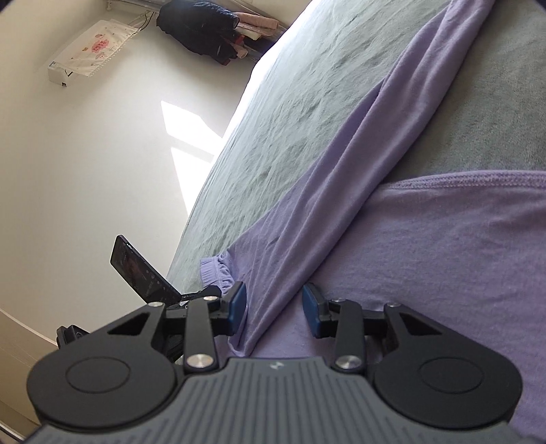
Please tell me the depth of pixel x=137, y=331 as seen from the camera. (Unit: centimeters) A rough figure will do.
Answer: 7
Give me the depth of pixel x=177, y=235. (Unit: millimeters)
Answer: 1739
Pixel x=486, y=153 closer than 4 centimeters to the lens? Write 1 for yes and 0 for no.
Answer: 0
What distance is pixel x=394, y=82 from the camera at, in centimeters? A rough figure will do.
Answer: 12
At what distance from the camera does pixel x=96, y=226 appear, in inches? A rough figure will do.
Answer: 57
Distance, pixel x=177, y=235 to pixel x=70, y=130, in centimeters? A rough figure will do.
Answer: 126
